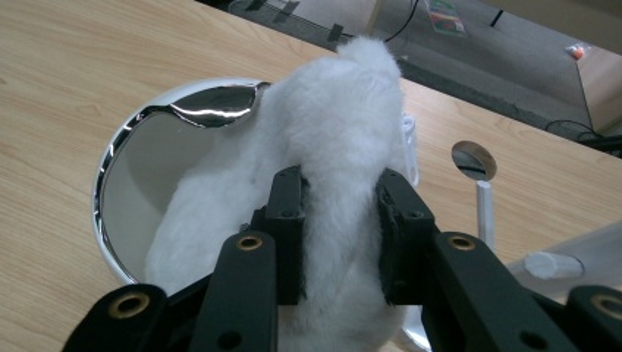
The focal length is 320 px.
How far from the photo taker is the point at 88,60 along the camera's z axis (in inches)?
11.82

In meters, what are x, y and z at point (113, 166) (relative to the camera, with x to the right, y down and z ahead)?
(-0.088, -0.005, 0.142)

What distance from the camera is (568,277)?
115mm

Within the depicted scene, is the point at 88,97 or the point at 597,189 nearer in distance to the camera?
the point at 88,97

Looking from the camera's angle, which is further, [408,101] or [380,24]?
[380,24]

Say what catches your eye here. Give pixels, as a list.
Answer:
- fluffy white cloth [338, 169]
- chrome-rimmed round mirror [138, 182]

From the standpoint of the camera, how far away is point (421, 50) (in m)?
1.499

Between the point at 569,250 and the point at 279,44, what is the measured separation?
330 millimetres

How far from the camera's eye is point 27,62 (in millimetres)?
286

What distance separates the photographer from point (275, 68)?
341mm

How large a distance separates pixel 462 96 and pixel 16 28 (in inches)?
57.19

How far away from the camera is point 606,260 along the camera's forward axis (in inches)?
4.14

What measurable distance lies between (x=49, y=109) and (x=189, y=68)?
0.124 meters

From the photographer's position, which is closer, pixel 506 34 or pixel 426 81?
pixel 426 81

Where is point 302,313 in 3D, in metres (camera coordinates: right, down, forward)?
(-0.002, 0.036, 0.083)

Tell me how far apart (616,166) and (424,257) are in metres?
0.433

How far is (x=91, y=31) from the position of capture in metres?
0.319

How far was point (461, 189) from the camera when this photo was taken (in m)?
0.302
